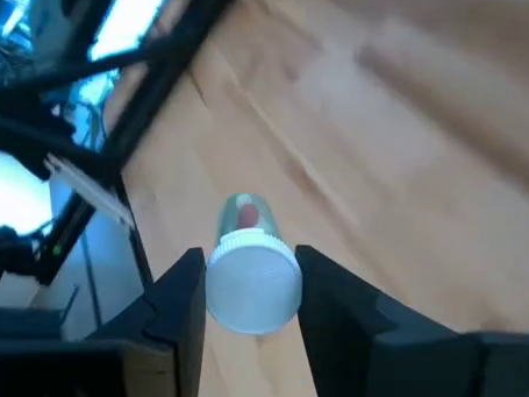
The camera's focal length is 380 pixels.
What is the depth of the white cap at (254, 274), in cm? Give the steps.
Actual size: about 2.7 cm
Edges: (254, 228), (254, 333)
Size in the image = 333 - 228 = 105 px
Depth = focal length * actual size / size in the image = 380 * 2.7 / 105 = 9.8 cm
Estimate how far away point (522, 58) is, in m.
0.221
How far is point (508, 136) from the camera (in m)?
0.217
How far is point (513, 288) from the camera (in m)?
0.199
